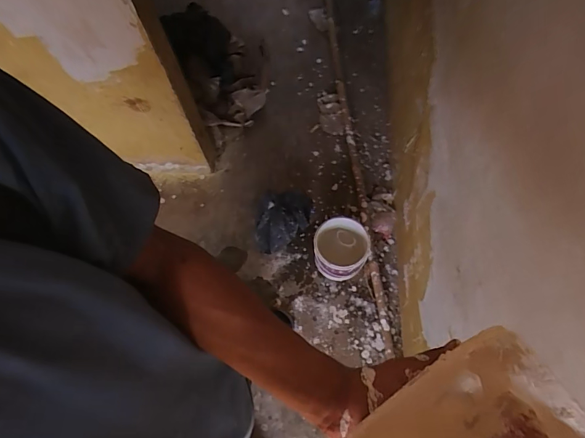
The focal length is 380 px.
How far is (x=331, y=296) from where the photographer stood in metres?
1.353

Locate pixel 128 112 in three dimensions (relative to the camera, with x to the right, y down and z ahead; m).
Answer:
(-0.530, -0.345, 1.215)

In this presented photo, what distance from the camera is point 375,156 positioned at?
1545 mm

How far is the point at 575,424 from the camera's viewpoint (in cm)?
30.1

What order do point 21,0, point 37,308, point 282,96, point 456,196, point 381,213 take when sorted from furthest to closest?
point 282,96 → point 381,213 → point 21,0 → point 456,196 → point 37,308

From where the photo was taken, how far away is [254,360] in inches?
14.09

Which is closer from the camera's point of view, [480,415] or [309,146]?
[480,415]

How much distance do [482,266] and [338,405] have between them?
481 millimetres

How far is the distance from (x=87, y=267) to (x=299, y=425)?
1.142 m

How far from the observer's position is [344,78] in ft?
5.432

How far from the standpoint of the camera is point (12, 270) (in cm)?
18.8

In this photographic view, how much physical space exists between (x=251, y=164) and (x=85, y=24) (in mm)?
759

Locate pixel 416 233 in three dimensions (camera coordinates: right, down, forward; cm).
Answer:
(36.6, 4.4, 113.3)

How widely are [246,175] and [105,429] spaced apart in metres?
1.335

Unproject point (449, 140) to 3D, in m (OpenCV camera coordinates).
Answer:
(0.355, -0.177, 0.869)

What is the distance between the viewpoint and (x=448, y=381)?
358mm

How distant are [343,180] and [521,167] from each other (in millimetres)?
940

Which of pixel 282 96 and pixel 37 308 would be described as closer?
pixel 37 308

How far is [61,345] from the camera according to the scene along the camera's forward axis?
8.29 inches

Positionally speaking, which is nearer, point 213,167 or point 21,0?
point 21,0

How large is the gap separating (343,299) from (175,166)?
2.706 ft

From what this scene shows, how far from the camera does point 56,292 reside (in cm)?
21.0

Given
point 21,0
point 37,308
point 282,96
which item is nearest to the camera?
point 37,308
